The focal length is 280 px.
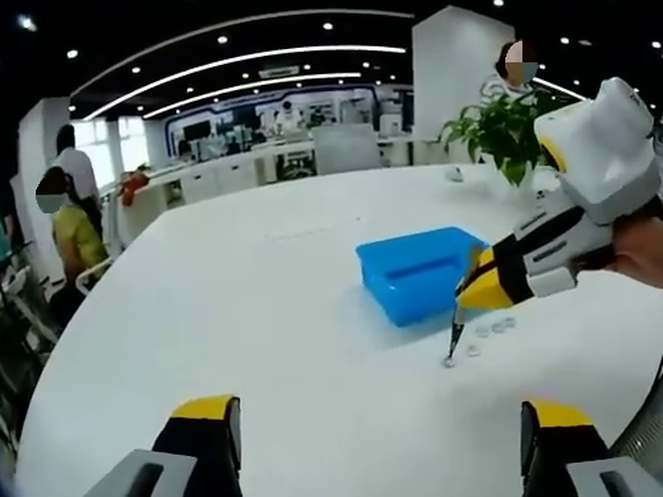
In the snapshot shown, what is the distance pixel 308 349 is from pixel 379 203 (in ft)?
1.659

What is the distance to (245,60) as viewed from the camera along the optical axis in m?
4.206

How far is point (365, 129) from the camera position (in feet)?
5.864

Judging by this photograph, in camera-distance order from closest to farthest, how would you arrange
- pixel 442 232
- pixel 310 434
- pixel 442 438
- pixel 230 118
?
pixel 442 438, pixel 310 434, pixel 442 232, pixel 230 118

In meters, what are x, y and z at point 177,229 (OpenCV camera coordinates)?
(-0.467, -0.061, 0.748)

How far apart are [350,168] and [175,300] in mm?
1519

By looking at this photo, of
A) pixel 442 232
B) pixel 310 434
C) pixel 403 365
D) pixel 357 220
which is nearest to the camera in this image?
pixel 310 434

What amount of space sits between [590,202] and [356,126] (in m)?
1.835

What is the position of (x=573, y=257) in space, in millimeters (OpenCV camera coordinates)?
(143, 3, 121)

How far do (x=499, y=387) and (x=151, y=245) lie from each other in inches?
32.30

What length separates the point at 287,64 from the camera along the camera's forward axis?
14.738ft

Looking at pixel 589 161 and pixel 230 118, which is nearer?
pixel 589 161

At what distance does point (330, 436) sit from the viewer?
19.0 centimetres

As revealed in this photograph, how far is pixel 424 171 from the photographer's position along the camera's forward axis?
3.454 feet

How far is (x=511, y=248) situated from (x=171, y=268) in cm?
58.3

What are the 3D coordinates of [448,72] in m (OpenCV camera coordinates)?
(1.254, -2.110, 2.600)

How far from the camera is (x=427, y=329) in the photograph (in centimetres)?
28.7

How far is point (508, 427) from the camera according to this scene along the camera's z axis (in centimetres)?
15.9

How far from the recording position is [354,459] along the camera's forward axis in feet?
0.554

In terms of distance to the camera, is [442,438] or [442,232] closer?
[442,438]

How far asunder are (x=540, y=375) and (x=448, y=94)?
11.094 ft

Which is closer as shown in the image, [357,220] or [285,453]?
[285,453]

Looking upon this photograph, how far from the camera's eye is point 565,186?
0.137m
